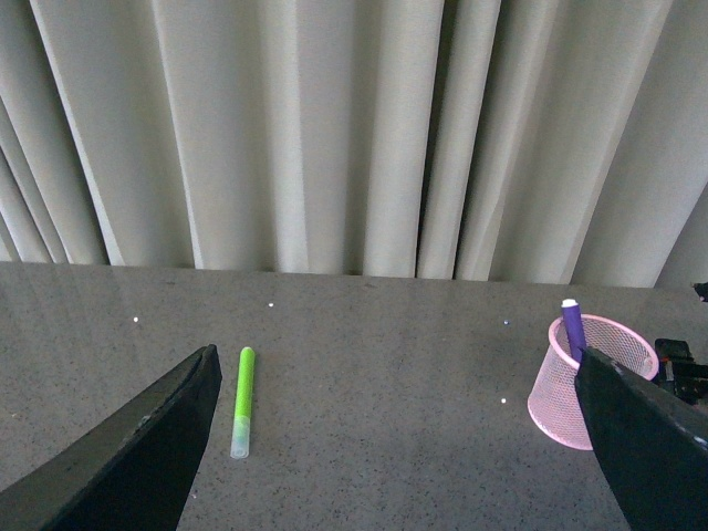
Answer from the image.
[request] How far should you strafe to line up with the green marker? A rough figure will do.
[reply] About 119 millimeters left.
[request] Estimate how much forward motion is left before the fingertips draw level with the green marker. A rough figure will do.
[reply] About 251 millimeters, forward only.
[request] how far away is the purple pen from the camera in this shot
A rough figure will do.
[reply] Around 408 millimeters.
